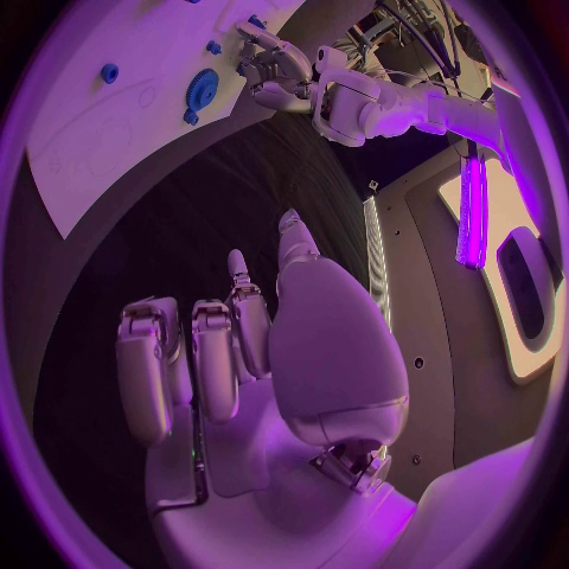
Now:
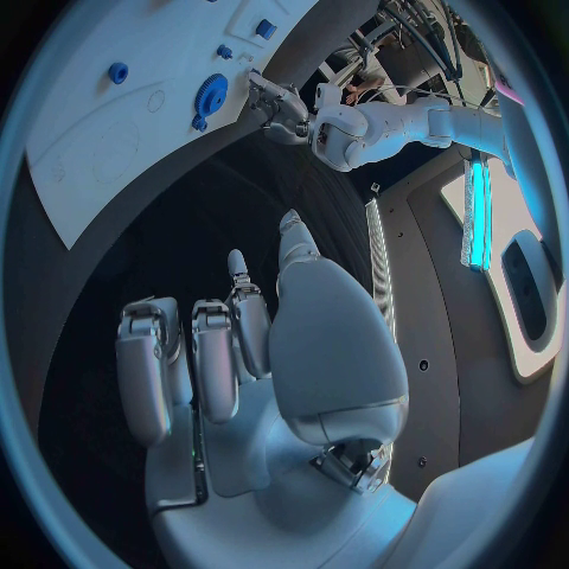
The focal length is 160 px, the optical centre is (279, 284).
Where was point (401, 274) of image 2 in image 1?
[397, 273]
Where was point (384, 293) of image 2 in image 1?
[381, 292]
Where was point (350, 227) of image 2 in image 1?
[347, 224]
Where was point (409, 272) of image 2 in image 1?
[406, 270]
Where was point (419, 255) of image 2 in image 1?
[415, 253]
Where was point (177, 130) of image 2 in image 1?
[168, 124]
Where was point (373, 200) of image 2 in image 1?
[371, 198]
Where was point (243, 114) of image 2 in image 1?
[236, 108]
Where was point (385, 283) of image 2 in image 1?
[382, 282]
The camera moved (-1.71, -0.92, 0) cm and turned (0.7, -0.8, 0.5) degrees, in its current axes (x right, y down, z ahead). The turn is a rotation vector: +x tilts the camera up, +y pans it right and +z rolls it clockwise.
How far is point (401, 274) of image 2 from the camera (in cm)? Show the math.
Match in image 1: (397, 273)
Lens distortion: too large to triangulate
Estimated depth ≈ 143.8 cm
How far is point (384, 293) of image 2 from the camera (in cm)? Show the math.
Match in image 1: (381, 292)
Lens distortion: too large to triangulate
Estimated depth ≈ 153.1 cm
